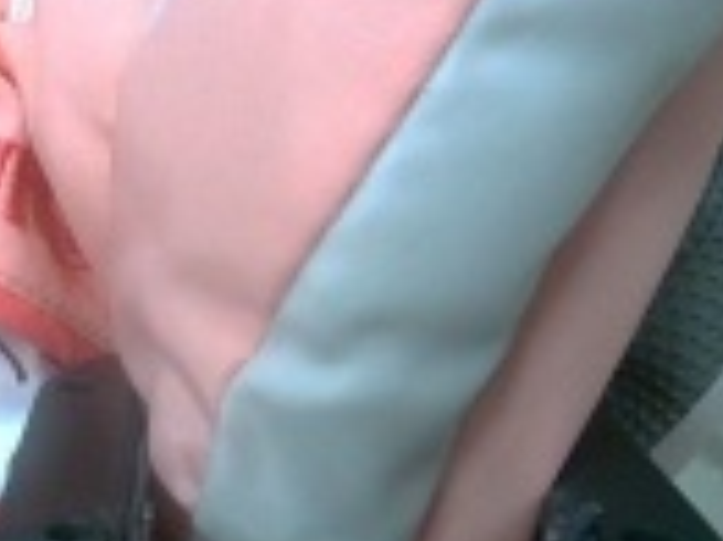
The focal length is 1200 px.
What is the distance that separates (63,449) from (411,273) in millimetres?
26

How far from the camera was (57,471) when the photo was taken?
0.074 metres

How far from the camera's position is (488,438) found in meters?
0.081

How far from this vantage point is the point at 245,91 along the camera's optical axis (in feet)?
0.237

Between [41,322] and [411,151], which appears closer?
[411,151]

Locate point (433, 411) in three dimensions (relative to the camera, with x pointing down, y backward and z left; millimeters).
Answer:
(9, -73, -4)

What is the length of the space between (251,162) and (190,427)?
19 millimetres

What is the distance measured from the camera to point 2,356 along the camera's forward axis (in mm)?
88

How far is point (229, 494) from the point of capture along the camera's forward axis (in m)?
0.076

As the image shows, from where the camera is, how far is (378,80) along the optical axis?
68 mm

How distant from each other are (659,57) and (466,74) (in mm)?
11

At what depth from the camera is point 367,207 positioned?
6.9 centimetres

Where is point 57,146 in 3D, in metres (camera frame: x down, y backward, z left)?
(-0.009, -0.084, 0.021)

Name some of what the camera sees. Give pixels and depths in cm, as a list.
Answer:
- glove [344,74]: 6.9 cm

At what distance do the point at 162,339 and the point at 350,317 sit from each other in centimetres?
1.6

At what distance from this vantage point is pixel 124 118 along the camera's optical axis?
7.8 cm
